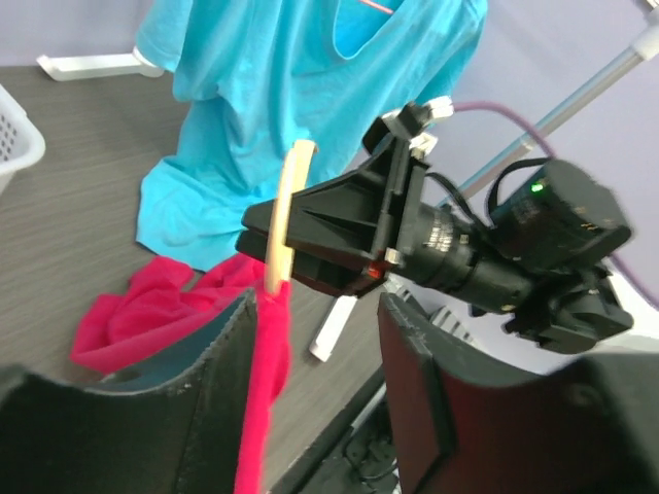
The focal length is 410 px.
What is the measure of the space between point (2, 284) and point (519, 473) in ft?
1.824

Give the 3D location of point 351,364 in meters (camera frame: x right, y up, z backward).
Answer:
(0.034, -0.187, -0.653)

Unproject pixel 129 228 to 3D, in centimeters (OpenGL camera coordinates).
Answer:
(-28.3, 2.8, -56.5)

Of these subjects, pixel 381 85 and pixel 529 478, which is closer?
pixel 529 478

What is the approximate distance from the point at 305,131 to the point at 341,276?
0.427 m

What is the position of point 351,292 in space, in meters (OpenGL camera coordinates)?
(0.015, -0.031, -0.288)

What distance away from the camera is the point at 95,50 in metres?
0.682

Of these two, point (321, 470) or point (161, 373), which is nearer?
point (161, 373)

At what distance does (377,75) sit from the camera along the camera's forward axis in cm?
58.3

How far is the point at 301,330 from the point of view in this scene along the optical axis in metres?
0.634

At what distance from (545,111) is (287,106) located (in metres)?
0.400

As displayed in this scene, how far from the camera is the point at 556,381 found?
0.137 ft

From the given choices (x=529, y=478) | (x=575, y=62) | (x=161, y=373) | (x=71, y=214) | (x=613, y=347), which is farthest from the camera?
(x=575, y=62)

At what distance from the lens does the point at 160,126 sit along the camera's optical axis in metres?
0.697

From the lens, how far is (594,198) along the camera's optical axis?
0.241 meters

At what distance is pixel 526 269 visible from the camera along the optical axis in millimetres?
270

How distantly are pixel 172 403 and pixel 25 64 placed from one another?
2.530 ft

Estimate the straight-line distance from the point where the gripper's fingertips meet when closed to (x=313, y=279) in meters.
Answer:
0.132

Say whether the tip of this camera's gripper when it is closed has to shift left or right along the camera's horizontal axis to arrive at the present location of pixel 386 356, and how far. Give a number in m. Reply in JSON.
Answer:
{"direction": "right", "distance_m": 0.021}

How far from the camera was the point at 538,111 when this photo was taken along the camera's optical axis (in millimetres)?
632

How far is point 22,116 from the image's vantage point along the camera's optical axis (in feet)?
1.478

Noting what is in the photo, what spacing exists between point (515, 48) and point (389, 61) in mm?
213

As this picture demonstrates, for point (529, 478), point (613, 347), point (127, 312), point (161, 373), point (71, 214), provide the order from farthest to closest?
point (71, 214)
point (127, 312)
point (613, 347)
point (161, 373)
point (529, 478)

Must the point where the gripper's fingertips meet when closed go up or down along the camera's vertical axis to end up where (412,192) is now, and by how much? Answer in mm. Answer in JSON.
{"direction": "up", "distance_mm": 54}

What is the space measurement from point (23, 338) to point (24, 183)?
0.690ft

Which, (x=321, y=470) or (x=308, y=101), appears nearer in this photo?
(x=321, y=470)

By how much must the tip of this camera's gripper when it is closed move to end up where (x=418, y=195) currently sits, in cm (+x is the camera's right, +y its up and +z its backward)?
(6.1, 5.3, -11.4)
